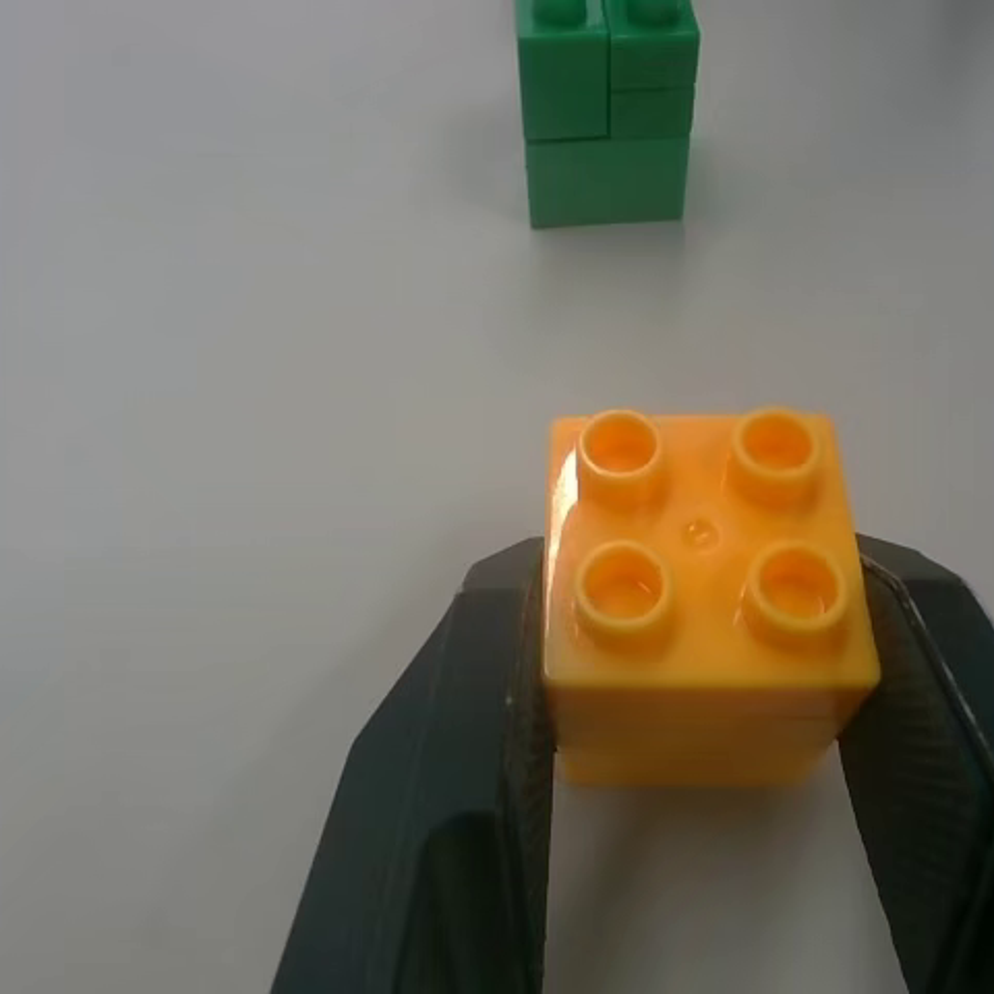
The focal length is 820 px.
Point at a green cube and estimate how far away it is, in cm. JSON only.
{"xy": [560, 32], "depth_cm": 13.6}
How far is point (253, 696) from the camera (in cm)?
10.6
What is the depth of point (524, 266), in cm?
15.7
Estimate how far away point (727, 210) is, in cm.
16.2
